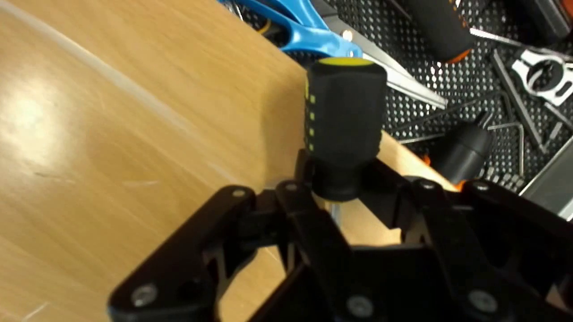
Tell me the width of the screwdriver in the real world.
32 mm
Actual length of the screwdriver, please.
63 mm
